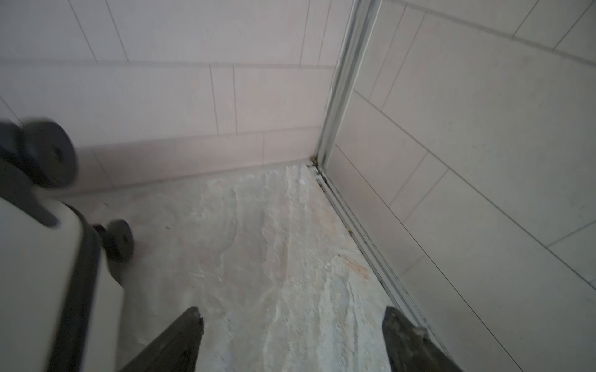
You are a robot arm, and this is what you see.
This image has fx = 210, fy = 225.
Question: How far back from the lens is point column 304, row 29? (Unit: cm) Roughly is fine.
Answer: 35

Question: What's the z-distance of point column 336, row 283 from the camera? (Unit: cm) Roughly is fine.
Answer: 34

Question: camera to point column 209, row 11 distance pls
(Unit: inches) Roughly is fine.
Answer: 12

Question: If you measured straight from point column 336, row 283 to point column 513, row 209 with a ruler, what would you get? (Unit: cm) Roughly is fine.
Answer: 23

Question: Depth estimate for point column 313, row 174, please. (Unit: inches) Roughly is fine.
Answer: 21

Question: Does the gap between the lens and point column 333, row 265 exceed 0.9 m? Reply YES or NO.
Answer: NO.

